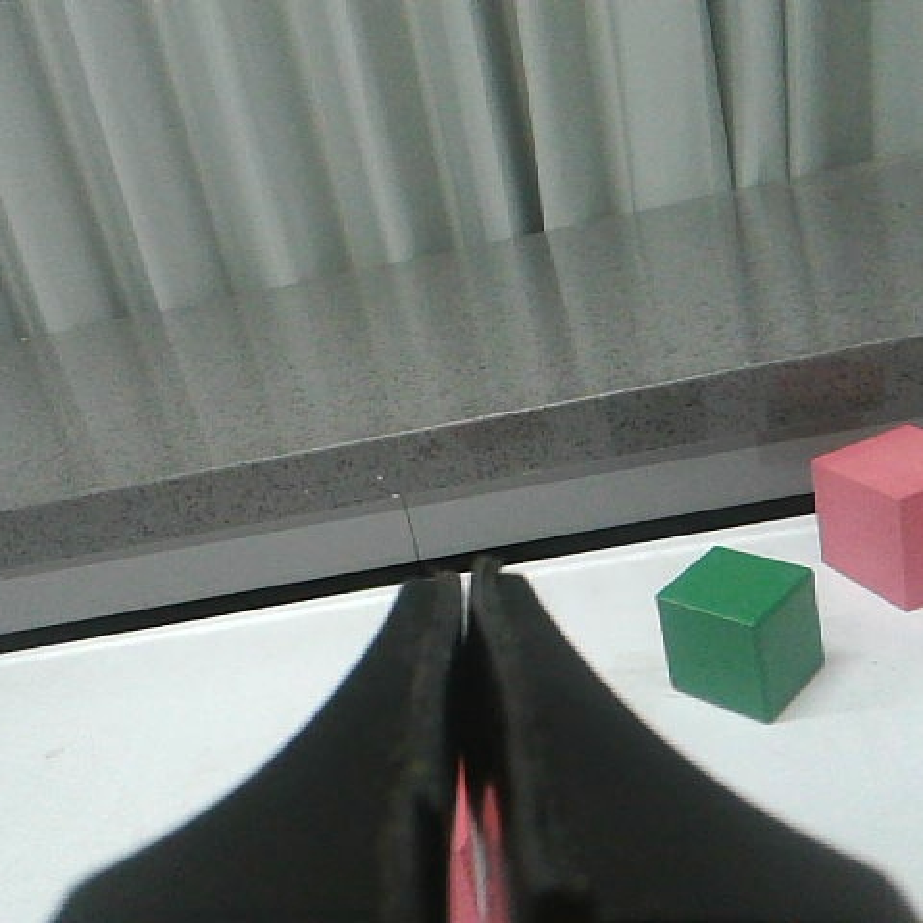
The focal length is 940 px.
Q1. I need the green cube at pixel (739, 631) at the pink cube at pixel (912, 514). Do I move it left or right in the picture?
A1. right

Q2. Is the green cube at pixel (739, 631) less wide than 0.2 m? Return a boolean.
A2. True

